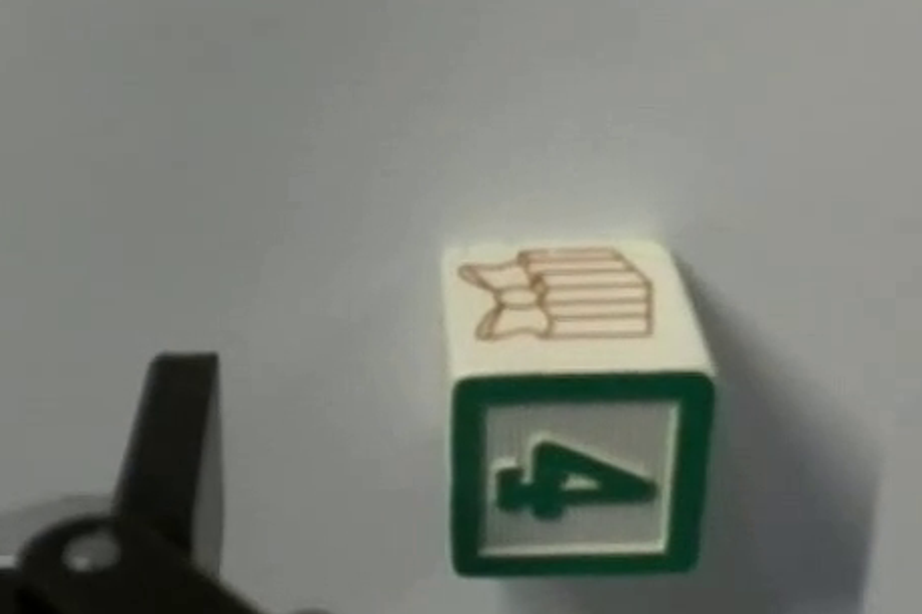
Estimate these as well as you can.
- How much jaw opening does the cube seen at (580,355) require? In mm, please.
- Around 29 mm across.
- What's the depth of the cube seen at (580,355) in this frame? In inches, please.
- 6 in.
